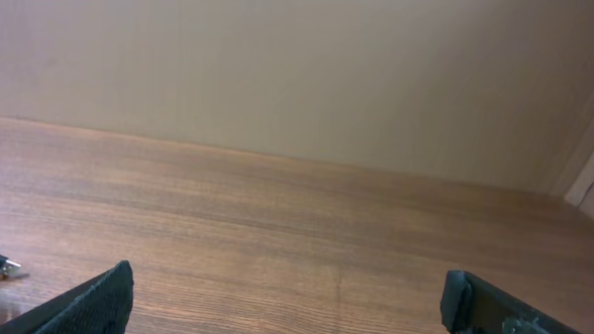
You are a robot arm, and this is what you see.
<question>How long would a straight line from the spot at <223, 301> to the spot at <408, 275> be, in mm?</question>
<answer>I get 211 millimetres.</answer>
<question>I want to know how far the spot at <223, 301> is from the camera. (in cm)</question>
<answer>It's roughly 31.0 centimetres from the lens.</answer>
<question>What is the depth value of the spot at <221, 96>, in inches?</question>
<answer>23.3 inches or so.</answer>
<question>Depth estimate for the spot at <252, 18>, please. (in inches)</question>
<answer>It's roughly 21.2 inches from the lens.</answer>
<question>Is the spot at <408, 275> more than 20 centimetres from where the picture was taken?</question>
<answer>Yes.</answer>
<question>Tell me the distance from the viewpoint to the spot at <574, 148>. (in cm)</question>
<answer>About 61.6 centimetres.</answer>
